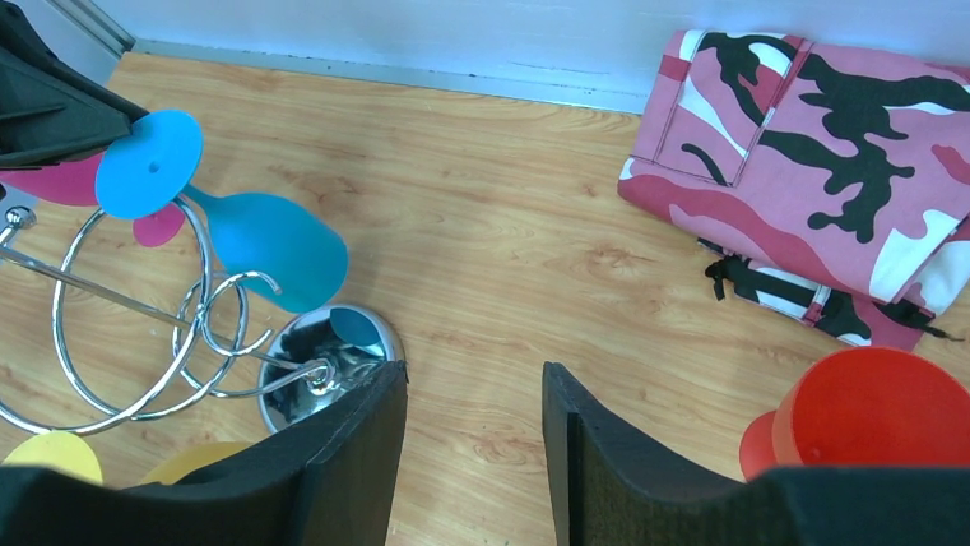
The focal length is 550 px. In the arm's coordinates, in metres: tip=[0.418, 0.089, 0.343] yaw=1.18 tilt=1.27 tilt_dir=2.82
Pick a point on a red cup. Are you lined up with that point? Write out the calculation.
Red cup: at (876, 408)
Where the gripper would land if lowered straight down: (579, 476)
Offset right in the picture ≈ 0.170 m
Offset up in the picture ≈ 0.019 m
Picture right, in the arm's axes = (cos(yaw), sin(yaw)) = (cos(1.18), sin(1.18)) = (0.381, 0.925)
Picture up, in the arm's axes = (-sin(yaw), cos(yaw)) = (-0.925, 0.381)
Move = offset right × picture right + offset up × picture up = 0.170 × (0.381, 0.925) + 0.019 × (-0.925, 0.381) = (0.047, 0.164) m
Target = tip + move = (0.418, 0.089) + (0.047, 0.164) = (0.465, 0.253) m
Length of the move = √(0.047² + 0.164²) = 0.171 m
Lined up (within 0.02 m)? 0.171 ≥ 0.02, so no
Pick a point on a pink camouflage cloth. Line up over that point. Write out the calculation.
Pink camouflage cloth: at (835, 158)
Where the gripper would land if lowered straight down: (579, 476)
Offset right in the picture ≈ 0.201 m
Offset up in the picture ≈ 0.202 m
Picture right, in the arm's axes = (cos(yaw), sin(yaw)) = (cos(1.18), sin(1.18)) = (0.381, 0.925)
Picture up, in the arm's axes = (-sin(yaw), cos(yaw)) = (-0.925, 0.381)
Move = offset right × picture right + offset up × picture up = 0.201 × (0.381, 0.925) + 0.202 × (-0.925, 0.381) = (-0.110, 0.263) m
Target = tip + move = (0.418, 0.089) + (-0.110, 0.263) = (0.308, 0.352) m
Length of the move = √((-0.110)² + 0.263²) = 0.285 m
Already lined up (within 0.02 m)? 0.285 ≥ 0.02, so no
